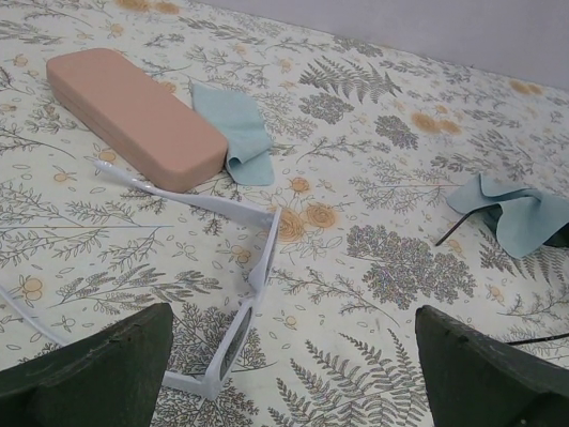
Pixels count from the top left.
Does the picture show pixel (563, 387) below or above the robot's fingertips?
In the picture, pixel (563, 387) is below the robot's fingertips.

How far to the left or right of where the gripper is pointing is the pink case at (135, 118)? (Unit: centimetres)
That's 13.2 cm to the left.

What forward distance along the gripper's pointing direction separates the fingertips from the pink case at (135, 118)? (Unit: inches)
The pink case at (135, 118): 9.0 in.

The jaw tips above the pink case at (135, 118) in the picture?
No.

